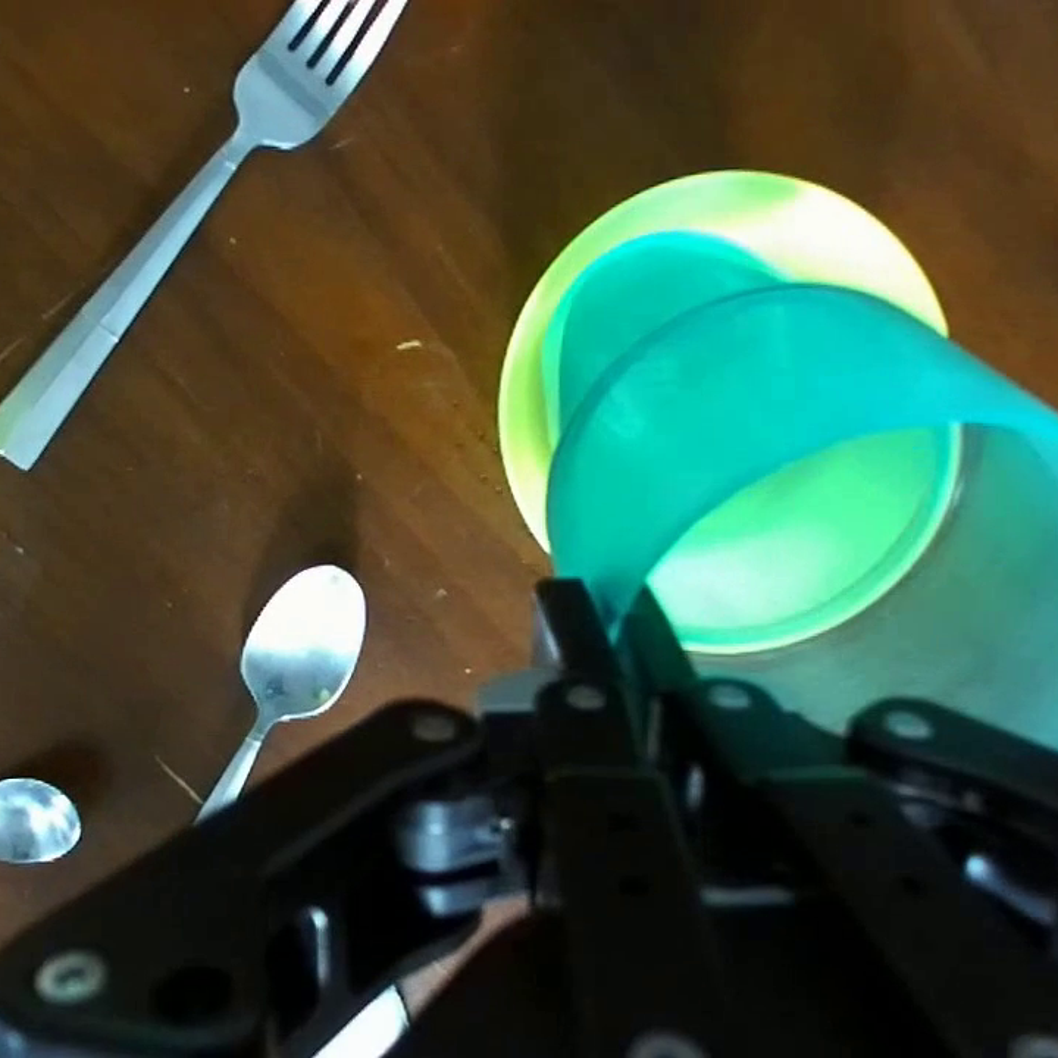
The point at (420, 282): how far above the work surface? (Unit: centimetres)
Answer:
0.0 cm
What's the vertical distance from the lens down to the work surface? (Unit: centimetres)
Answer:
33.2 cm
